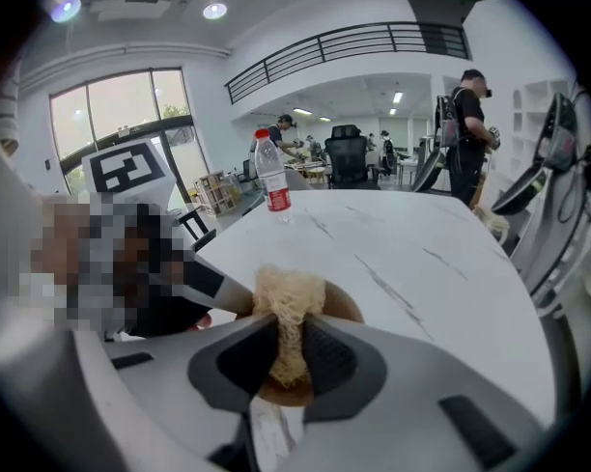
depth to the spot at (247, 120):
13.4 ft
the scrubber seen at (289, 300) vs the spot at (236, 129) closest:
the scrubber seen at (289, 300)
the spot at (346, 201) z-depth:
1.4 ft
the spot at (367, 291) distance from lens:
0.6 ft
viewer distance to the spot at (178, 162):
9.9 ft
the spot at (211, 125) z distance from camera:
10.6 ft
